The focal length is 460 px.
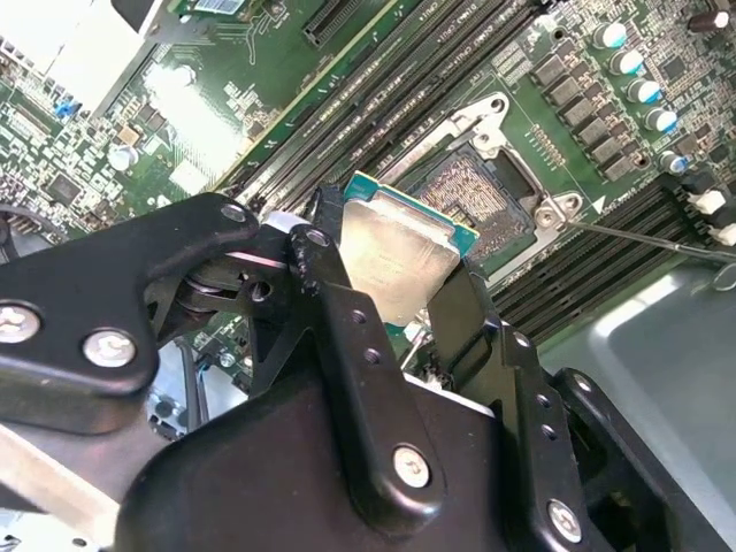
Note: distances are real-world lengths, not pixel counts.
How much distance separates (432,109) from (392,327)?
87mm

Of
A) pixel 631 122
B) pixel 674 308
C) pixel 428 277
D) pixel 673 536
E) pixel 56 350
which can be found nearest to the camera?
pixel 56 350

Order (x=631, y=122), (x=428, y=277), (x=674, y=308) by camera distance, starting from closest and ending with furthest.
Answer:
(x=428, y=277), (x=631, y=122), (x=674, y=308)

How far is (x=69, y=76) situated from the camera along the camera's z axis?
0.171 metres

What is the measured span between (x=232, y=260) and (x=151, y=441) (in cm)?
4.6

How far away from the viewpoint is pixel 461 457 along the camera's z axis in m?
0.078

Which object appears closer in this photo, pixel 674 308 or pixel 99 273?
pixel 99 273

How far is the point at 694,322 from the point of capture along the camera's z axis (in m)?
0.197

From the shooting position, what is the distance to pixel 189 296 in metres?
0.097

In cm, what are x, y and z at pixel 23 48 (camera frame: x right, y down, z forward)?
(-12.7, -8.4, 16.7)

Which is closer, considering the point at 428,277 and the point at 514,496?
the point at 514,496

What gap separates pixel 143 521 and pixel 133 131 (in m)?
0.176

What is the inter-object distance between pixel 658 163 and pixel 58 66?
24.4cm

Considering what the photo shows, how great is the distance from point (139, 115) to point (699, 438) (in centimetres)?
24.8

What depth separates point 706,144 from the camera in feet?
0.615

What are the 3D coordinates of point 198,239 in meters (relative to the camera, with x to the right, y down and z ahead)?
(-0.033, -0.007, 0.090)

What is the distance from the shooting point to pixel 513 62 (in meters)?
0.175

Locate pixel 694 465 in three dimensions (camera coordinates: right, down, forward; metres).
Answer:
(0.116, 0.068, 0.159)

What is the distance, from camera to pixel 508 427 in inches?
3.42

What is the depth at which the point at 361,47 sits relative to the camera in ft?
0.500

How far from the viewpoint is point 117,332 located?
0.062m

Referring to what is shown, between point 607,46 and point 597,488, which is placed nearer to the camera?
point 597,488

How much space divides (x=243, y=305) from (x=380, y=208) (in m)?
0.054
